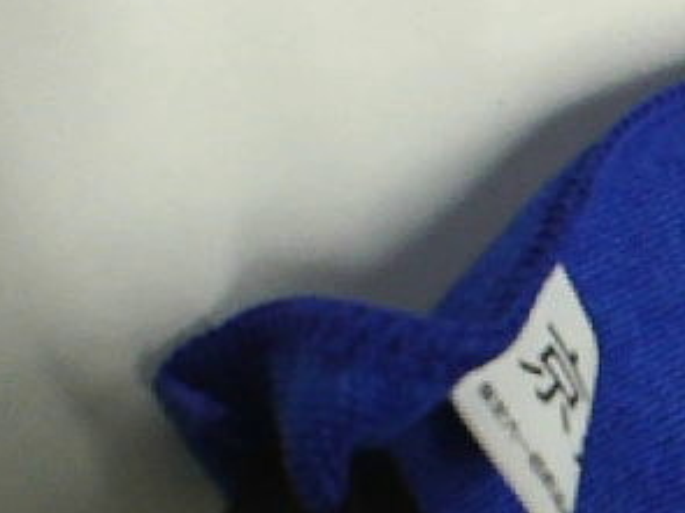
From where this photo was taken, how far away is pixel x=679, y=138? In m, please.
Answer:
0.15 metres
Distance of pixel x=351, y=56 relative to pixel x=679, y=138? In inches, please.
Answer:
2 inches
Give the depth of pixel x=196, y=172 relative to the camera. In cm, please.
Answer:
12 centimetres
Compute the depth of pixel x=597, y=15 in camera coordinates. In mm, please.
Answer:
146 millimetres
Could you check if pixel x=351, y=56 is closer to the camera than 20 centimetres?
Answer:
yes
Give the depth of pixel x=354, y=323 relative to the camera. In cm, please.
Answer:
11 centimetres
